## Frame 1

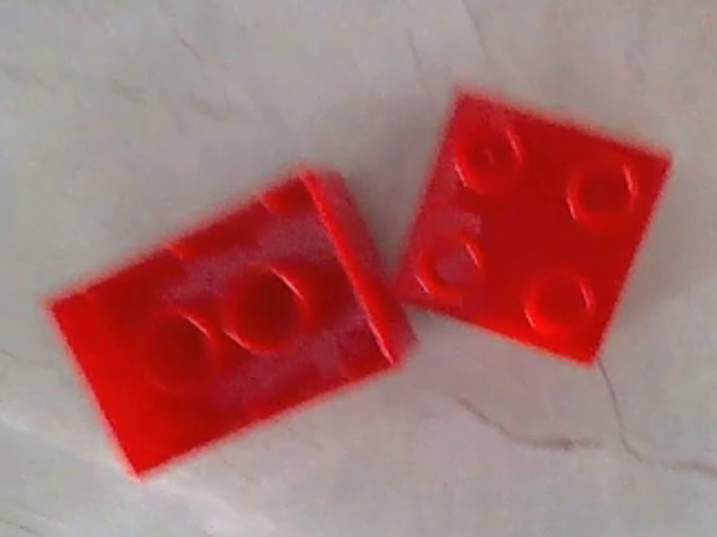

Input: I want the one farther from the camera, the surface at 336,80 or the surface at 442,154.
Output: The surface at 336,80.
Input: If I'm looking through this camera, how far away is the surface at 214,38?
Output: Approximately 150 millimetres.
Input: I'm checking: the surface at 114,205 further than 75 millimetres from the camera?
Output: Yep.
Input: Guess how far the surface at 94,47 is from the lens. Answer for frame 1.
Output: Approximately 155 millimetres.
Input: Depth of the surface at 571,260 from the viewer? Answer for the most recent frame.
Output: Approximately 121 millimetres.
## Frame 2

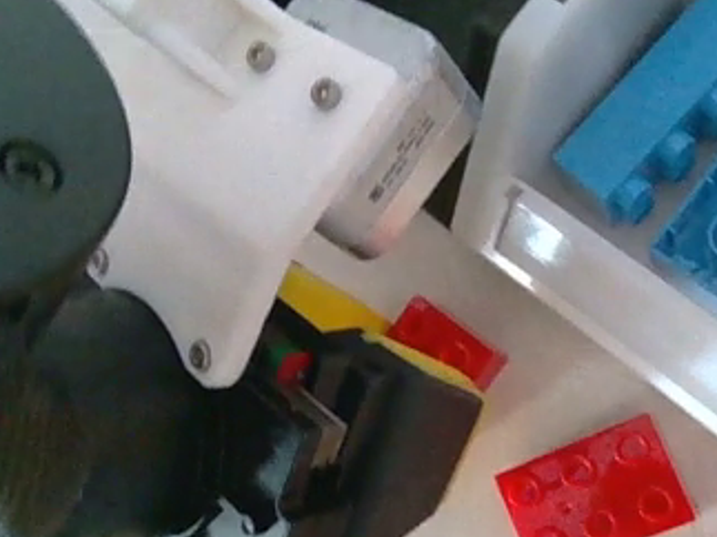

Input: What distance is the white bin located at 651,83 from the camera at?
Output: Approximately 232 millimetres.
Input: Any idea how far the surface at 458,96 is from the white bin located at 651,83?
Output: Approximately 77 millimetres.
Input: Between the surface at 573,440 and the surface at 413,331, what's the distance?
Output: Approximately 59 millimetres.
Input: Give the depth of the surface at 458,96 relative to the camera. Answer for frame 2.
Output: Approximately 181 millimetres.
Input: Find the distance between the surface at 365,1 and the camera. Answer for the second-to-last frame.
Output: Approximately 145 millimetres.
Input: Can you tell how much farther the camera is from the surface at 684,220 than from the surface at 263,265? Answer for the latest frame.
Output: Approximately 72 millimetres.
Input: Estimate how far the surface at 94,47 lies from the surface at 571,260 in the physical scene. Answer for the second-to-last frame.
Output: Approximately 90 millimetres.
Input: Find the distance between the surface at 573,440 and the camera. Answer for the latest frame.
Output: Approximately 261 millimetres.
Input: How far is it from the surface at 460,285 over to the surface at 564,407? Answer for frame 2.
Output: Approximately 52 millimetres.
